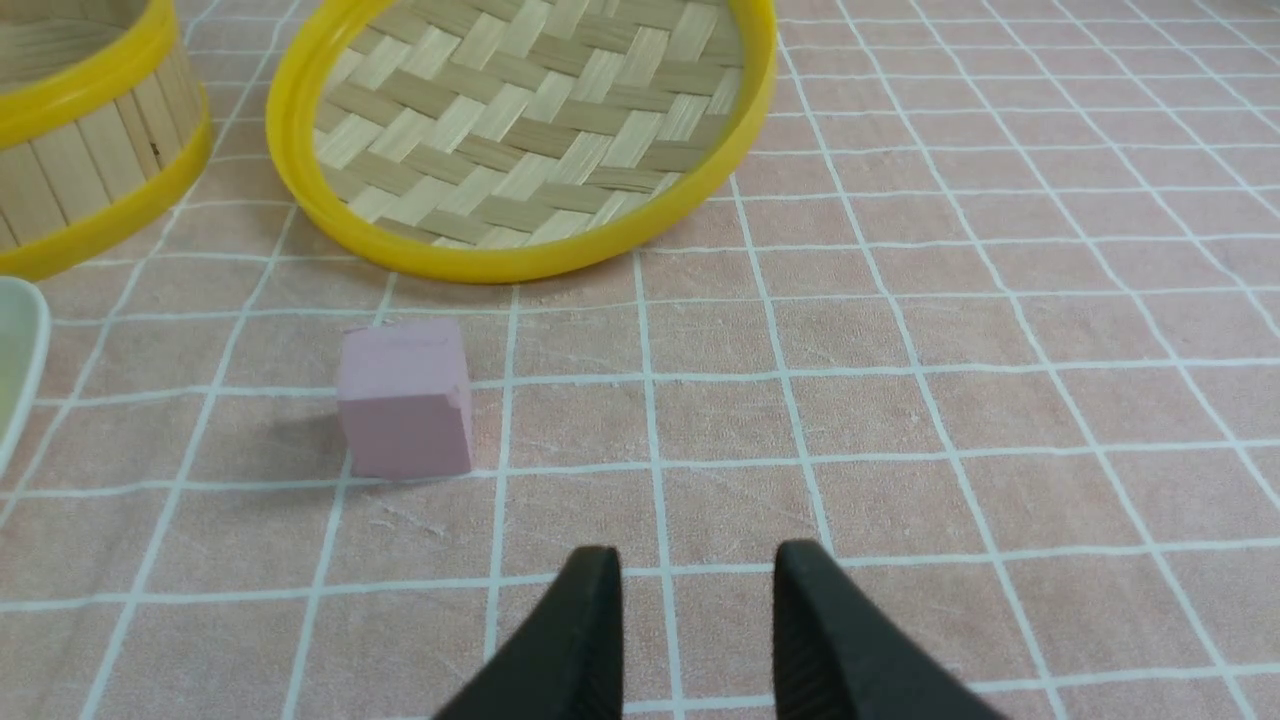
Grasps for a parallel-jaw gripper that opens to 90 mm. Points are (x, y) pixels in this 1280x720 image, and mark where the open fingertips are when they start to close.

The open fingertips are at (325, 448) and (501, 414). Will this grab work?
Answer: Yes

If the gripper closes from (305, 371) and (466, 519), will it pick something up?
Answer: Yes

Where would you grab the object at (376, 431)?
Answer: [[320, 427], [506, 410]]

